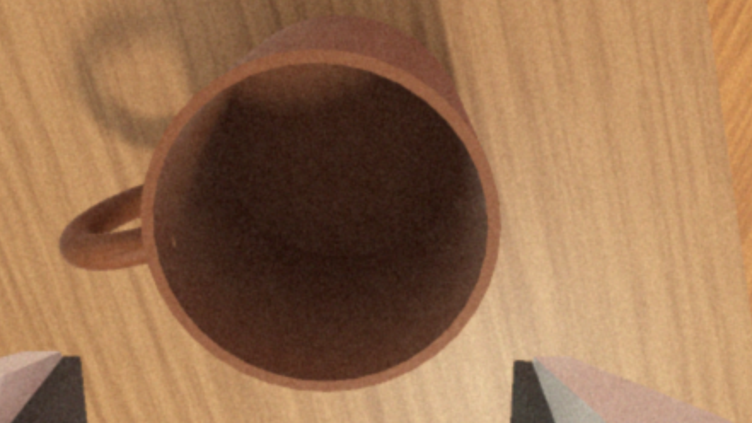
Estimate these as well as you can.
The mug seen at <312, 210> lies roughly 191 mm from the fingertips.
